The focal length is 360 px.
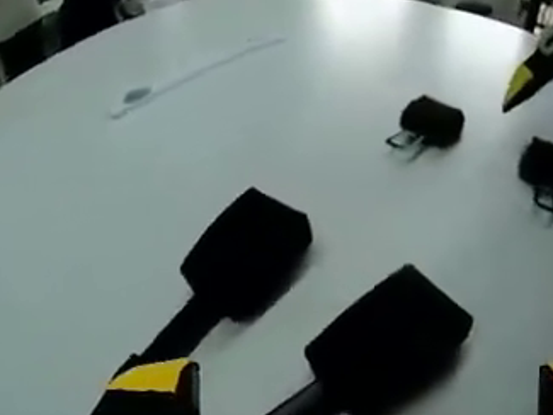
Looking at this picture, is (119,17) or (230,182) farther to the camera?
(119,17)

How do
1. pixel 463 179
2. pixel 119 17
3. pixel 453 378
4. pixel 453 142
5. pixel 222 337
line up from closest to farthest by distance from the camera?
1. pixel 453 378
2. pixel 222 337
3. pixel 463 179
4. pixel 453 142
5. pixel 119 17

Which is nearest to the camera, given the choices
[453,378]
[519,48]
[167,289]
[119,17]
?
[453,378]

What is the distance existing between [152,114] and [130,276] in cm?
22.7

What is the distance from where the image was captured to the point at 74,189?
12.48 inches

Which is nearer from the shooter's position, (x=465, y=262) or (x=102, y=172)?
(x=465, y=262)

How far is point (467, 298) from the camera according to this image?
0.188 m

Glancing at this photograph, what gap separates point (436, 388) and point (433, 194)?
0.148 metres

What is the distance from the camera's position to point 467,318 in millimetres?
154

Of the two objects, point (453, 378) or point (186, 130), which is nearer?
point (453, 378)

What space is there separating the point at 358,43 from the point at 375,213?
356 millimetres

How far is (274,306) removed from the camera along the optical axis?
0.678ft

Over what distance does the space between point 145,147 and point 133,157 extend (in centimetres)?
1.7

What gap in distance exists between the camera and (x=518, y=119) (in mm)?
312

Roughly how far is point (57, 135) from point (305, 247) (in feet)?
1.252

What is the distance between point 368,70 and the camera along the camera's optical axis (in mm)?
419

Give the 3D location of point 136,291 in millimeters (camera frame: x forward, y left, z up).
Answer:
(226, 96, -56)

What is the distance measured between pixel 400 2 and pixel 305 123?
569 mm

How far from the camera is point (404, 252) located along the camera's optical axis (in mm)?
219

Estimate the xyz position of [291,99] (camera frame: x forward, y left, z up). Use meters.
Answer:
(0.380, -0.014, 0.117)

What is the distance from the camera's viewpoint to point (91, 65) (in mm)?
597

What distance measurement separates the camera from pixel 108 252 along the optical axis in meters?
0.254

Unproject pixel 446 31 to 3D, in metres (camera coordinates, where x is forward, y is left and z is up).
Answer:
(0.529, -0.287, 0.315)
